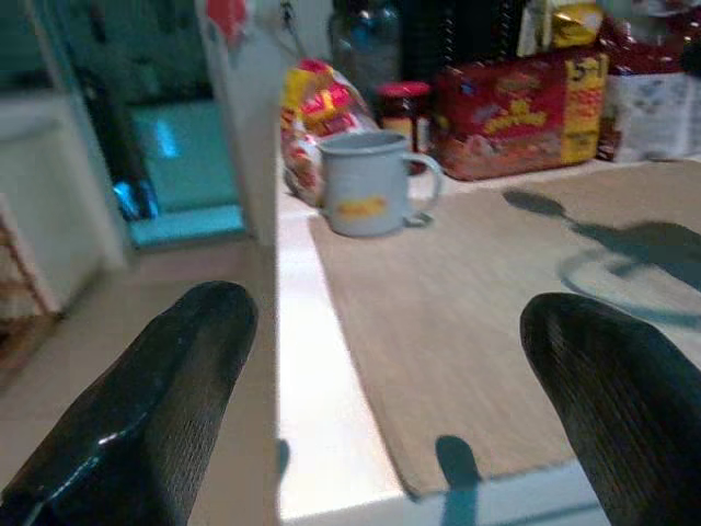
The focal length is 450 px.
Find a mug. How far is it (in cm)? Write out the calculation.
Location: (367, 197)
Opposite edges: (325, 188), (442, 178)
Apparent size = sqrt((442 - 325)^2 + (188 - 178)^2) = 117 px
Real size ≈ 10.0 cm
Depth = focal length * real size / apparent size = 450 * 10.0 / 117 = 38.5 cm
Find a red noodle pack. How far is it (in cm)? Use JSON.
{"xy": [510, 103], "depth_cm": 47.1}
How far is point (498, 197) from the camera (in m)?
0.448
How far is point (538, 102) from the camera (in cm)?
47.4
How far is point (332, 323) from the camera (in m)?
0.284
